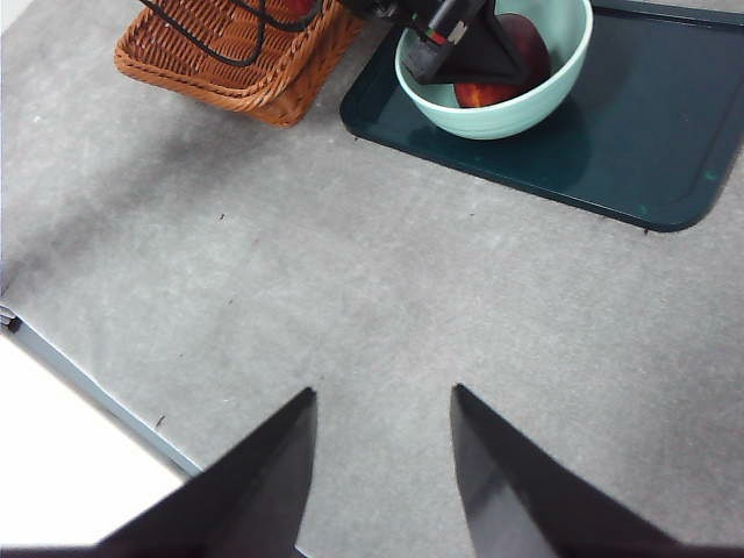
What planar nudge makes the fingers point straight at the dark teal tray located at (639,148) in cm? Leave out the unit. Use signs: + is right and up.
Answer:
15.9, 2.9
For the basket located at (274,90), what's the left/right correction for the gripper in cm? Leave out the unit. Count right as positive.
Answer:
-7.4
Compared with the jaws, is the green bowl located at (564,22) on the left or the right?
Answer:
right
Vertical offset of the basket located at (274,90) w.r.t. gripper axis, gripper frame. Report lengths in cm. Leave out the unit. Positive means up.
Answer:
6.1
Moving forward 60 centimetres along where it's aimed, does the hand stay short of the green bowl located at (564,22)? True or false?
Answer:
False
how far forward along the gripper's axis is the basket located at (274,90) relative to the finger tips
Report lengths in cm. Leave out the unit.
Answer:
28.4
